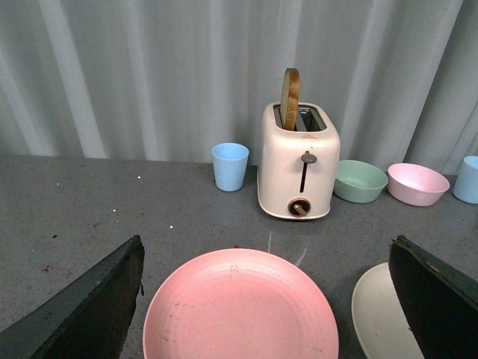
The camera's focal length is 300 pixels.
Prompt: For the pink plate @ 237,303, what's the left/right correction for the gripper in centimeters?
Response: Left: 1.0cm.

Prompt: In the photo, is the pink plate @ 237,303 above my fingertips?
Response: No.

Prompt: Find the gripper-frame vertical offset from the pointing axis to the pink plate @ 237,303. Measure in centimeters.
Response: Down: 27.9cm.

